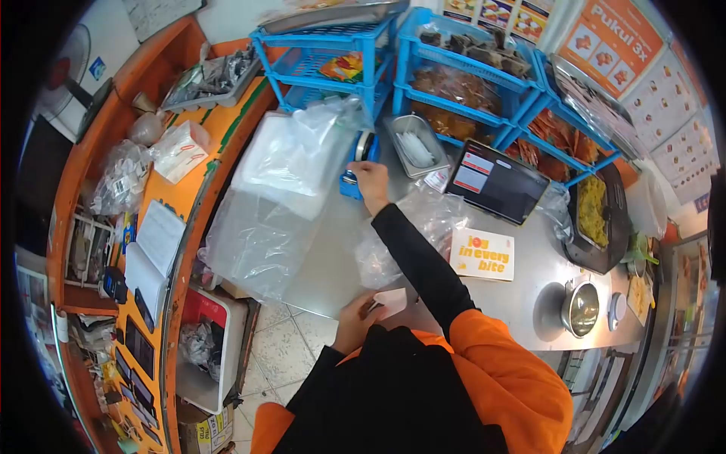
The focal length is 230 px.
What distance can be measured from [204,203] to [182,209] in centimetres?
9.1

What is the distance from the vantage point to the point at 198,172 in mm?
613

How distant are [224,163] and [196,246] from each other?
28.9 cm

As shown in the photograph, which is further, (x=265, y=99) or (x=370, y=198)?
(x=265, y=99)

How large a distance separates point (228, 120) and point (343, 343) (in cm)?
77.4

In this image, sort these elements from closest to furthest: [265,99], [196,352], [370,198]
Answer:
[370,198]
[265,99]
[196,352]

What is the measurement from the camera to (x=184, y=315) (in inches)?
38.37

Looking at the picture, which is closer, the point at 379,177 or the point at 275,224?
the point at 379,177

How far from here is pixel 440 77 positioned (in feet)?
1.58

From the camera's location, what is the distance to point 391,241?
41.9cm

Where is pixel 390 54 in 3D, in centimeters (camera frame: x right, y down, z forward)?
(5.0, -45.1, 48.1)

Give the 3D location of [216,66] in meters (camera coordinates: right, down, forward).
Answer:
(-0.605, -0.632, 0.587)

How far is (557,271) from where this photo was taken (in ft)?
1.72

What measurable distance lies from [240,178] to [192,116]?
1.597 ft

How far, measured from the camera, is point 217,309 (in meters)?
1.06

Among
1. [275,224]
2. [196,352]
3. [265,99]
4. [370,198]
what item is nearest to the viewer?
[370,198]

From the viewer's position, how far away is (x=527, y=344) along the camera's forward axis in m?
0.46

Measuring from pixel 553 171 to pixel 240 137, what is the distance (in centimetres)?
105.1

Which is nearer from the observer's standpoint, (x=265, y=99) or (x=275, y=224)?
(x=275, y=224)

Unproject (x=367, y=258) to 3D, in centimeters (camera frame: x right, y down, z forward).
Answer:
(-0.9, 6.5, 50.6)

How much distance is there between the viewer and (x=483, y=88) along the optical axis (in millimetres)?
478

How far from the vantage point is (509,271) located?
46.7 cm

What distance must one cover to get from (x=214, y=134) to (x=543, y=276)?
3.733 ft
